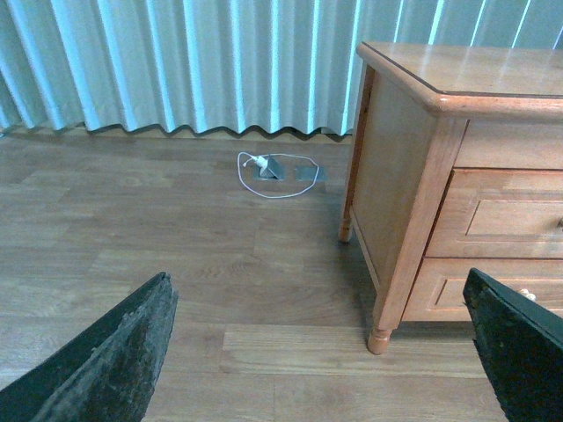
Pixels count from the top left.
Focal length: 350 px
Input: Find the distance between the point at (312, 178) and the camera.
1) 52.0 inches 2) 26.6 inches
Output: 1
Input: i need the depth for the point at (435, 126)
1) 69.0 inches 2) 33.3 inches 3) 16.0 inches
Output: 3
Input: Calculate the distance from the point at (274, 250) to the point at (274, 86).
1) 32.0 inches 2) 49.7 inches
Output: 1
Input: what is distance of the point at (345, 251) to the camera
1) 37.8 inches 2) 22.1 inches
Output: 1
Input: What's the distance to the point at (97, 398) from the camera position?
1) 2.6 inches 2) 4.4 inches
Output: 1
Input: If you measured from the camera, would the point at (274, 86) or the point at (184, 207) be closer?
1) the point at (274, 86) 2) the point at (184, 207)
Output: 2
